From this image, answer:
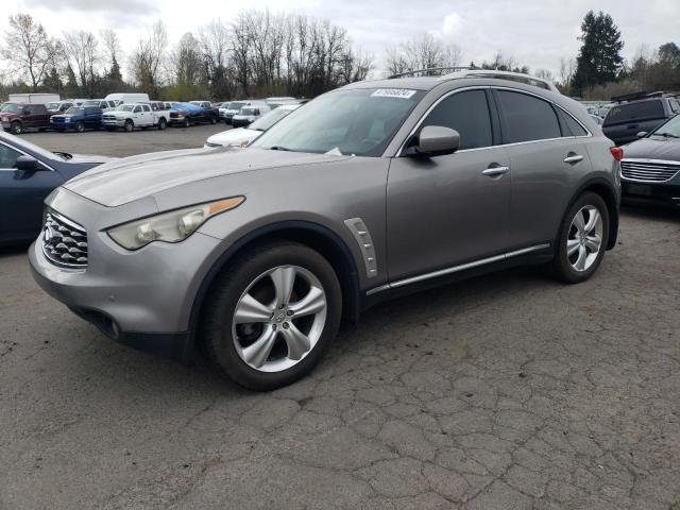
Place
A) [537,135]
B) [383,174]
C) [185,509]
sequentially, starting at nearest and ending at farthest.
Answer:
[185,509]
[383,174]
[537,135]

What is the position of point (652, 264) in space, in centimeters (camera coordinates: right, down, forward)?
(311, 9, 588)

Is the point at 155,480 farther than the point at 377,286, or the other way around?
the point at 377,286

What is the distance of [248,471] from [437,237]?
1.95m

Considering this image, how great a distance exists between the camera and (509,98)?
449 cm

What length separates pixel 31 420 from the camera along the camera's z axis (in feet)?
9.65

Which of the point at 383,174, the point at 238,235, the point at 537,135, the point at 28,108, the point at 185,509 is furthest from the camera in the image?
the point at 28,108

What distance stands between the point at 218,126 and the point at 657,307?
140ft

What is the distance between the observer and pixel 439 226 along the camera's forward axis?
12.5ft

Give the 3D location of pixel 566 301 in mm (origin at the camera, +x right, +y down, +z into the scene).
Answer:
(1802, 367, 4699)

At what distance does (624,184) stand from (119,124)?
3370 centimetres

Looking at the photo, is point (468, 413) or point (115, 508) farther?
point (468, 413)

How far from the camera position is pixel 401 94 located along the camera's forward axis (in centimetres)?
409

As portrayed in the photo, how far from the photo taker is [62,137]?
105ft

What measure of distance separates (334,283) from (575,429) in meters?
1.43

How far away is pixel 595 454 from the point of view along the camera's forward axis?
2645 mm

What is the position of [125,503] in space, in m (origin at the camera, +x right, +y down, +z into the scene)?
(-0.85, 0.98, 2.34)

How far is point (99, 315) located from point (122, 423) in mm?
546

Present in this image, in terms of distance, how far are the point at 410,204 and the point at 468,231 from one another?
589mm

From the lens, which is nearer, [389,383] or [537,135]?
[389,383]

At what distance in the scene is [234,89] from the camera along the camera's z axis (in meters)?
76.3

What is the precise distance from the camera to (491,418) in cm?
295

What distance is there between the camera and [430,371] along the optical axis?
3.47 metres
